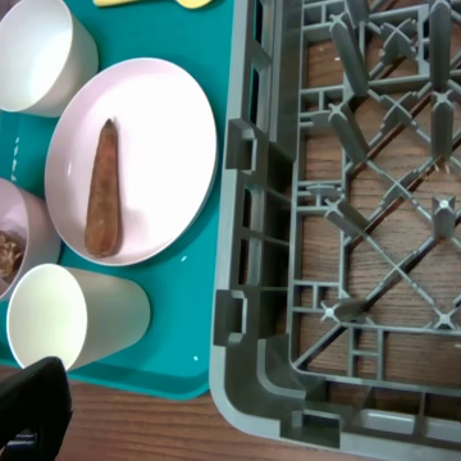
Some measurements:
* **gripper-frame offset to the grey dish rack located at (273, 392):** 0.2 inches to the right; 4.6 inches down; 4.3 inches forward
